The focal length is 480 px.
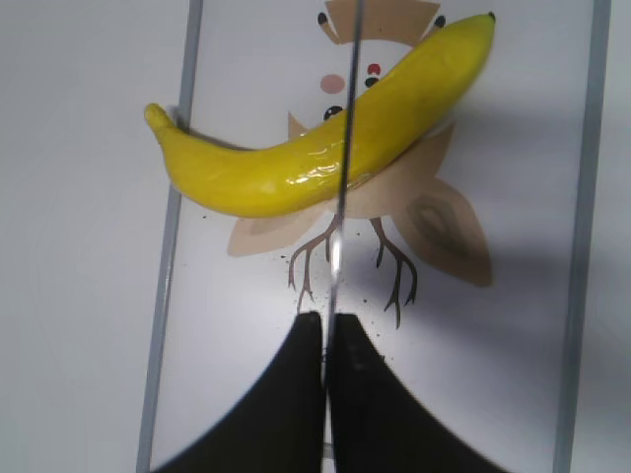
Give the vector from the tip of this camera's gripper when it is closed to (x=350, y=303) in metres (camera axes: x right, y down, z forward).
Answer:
(0.015, 0.010, 0.134)

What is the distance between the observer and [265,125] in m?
0.265

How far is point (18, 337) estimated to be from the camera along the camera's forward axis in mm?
292

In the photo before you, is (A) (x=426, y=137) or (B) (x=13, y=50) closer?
(A) (x=426, y=137)

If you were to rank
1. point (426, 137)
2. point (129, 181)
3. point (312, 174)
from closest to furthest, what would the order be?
1. point (312, 174)
2. point (426, 137)
3. point (129, 181)

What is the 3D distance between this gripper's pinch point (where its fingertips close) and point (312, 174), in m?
0.120

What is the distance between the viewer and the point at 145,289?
279mm

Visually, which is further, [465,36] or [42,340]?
[42,340]

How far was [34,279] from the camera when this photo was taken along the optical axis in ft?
0.954

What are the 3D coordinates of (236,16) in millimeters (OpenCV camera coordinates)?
(-46, -114, 270)

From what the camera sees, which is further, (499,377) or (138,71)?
(138,71)

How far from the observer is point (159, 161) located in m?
0.279

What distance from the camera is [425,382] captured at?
0.813ft

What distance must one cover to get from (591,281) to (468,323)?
0.063 meters

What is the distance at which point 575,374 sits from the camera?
0.785 ft

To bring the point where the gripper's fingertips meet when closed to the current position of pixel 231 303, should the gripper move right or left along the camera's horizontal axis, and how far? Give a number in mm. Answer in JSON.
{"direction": "left", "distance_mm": 50}

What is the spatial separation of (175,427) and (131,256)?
9.8cm

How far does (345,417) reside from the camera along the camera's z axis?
0.083 metres

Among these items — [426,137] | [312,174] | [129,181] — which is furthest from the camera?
[129,181]

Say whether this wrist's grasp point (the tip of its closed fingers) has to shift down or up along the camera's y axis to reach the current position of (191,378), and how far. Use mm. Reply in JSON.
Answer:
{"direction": "down", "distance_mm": 54}

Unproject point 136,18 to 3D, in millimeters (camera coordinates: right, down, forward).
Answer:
(-105, -118, 283)

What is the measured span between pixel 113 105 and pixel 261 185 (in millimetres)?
118

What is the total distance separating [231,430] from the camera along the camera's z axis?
7.1 centimetres

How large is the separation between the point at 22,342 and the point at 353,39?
0.260 m

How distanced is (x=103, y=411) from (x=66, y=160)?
0.148 metres

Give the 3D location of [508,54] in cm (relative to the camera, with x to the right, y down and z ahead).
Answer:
(9.6, -8.5, 24.7)

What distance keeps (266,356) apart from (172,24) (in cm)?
19.4
